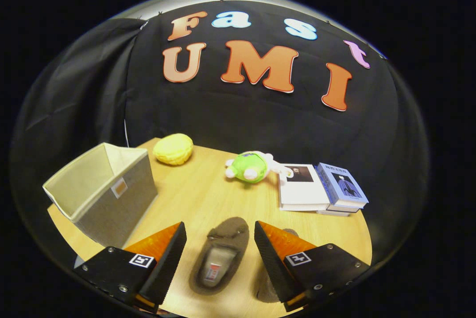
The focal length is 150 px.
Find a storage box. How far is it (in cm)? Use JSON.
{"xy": [101, 190], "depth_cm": 17.9}
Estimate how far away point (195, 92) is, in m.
0.688
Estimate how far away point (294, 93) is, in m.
0.535
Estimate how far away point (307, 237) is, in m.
0.301
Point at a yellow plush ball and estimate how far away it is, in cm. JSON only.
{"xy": [174, 146], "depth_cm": 53.0}
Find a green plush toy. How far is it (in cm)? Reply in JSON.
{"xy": [253, 164], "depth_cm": 44.4}
